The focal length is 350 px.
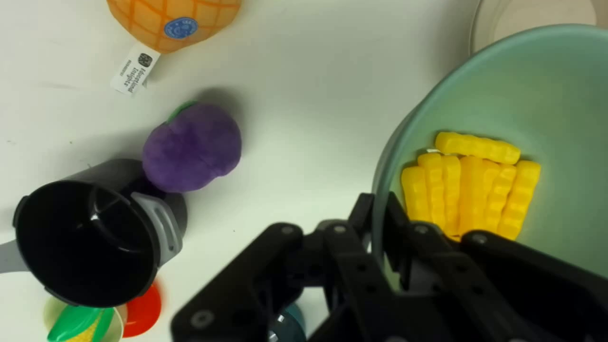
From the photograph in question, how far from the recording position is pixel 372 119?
1.078 feet

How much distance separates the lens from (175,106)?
1.053 feet

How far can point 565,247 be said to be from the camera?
0.197 metres

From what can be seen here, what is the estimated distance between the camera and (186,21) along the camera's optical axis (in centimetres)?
23.8

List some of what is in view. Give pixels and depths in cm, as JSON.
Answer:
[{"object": "yellow potato fries", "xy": [467, 189], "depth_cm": 20.4}]

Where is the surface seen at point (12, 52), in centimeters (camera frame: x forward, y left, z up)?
(30.4, 25.6, 10.4)

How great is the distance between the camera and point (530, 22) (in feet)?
0.980

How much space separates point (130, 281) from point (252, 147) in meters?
0.160

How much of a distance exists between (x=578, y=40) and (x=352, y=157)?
210 millimetres

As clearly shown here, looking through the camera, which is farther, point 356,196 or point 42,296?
point 42,296

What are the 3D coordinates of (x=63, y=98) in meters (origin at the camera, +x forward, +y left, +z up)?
(0.317, 0.221, 0.067)

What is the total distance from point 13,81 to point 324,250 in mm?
350

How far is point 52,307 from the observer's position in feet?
1.270

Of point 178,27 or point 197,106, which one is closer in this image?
point 178,27

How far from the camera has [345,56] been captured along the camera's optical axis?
12.17 inches

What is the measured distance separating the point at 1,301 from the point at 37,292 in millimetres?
46

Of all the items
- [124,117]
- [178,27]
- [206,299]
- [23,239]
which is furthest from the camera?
[124,117]

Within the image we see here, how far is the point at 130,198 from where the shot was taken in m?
0.263
